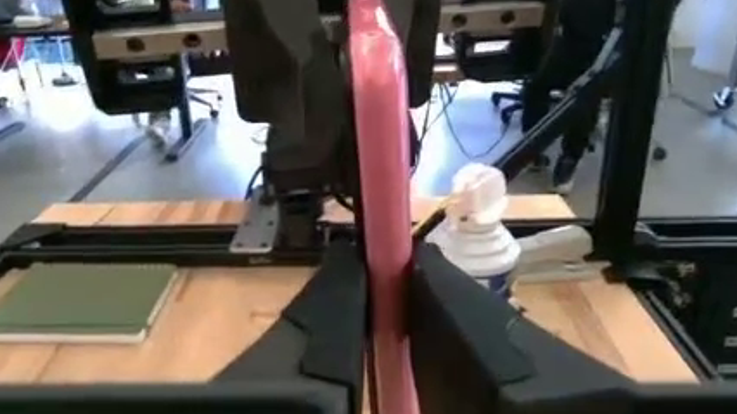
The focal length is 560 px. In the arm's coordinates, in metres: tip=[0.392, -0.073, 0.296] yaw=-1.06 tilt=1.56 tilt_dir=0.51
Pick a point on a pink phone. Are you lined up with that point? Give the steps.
Pink phone: at (376, 191)
Where the gripper would land if it went straight down: (389, 276)
Gap right in the picture ≈ -0.003 m
Gap up in the picture ≈ -0.007 m (as if seen from straight overhead; perspective puts the point's pixel above the landing spot)
Picture right, in the arm's axes = (cos(yaw), sin(yaw)) = (cos(-1.06), sin(-1.06)) = (0.489, -0.872)
Picture up, in the arm's axes = (-sin(yaw), cos(yaw)) = (0.872, 0.489)
Move = gap right × picture right + gap up × picture up = -0.003 × (0.489, -0.872) + (-0.007) × (0.872, 0.489) = (-0.008, -0.001) m
Goal = tip + move = (0.392, -0.073) + (-0.008, -0.001) = (0.384, -0.074) m
Length of the move = √((-0.008)² + (-0.001)²) = 0.008 m
Lined up (within 0.02 m)? 0.008 < 0.02, so yes
